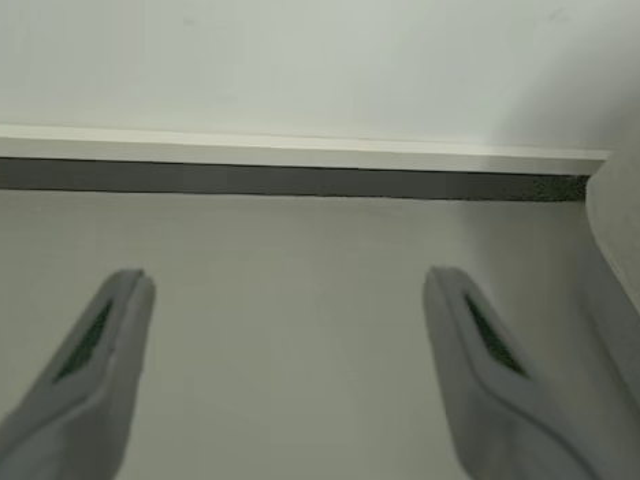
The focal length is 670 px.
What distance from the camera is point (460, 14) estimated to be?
1.755ft

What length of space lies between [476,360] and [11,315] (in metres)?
0.48

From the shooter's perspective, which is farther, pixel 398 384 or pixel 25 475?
pixel 398 384

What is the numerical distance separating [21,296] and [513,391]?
1.625ft

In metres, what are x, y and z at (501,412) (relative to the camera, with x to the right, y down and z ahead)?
(0.021, 0.021, 0.081)

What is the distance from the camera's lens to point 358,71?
1.830ft

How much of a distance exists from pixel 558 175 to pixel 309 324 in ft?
1.08

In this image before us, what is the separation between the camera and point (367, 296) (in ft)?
1.97

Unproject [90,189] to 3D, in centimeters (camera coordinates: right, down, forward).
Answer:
(-20.5, -4.5, 58.4)

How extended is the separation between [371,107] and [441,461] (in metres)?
0.30

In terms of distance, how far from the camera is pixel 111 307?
0.10 metres

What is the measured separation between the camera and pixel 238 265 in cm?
58.3

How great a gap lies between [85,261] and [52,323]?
0.06m

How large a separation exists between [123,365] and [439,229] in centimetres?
60.9

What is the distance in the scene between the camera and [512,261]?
2.207ft

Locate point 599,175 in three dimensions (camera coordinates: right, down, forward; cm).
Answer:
(23.1, -5.4, 56.9)

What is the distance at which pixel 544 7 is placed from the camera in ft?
1.80

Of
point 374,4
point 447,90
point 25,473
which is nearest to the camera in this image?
point 25,473

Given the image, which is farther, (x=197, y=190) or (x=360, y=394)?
(x=197, y=190)

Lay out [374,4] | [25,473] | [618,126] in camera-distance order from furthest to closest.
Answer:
[618,126] → [374,4] → [25,473]

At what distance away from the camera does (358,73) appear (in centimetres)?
55.8

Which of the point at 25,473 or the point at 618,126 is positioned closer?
the point at 25,473

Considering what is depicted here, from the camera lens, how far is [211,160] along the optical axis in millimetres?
578
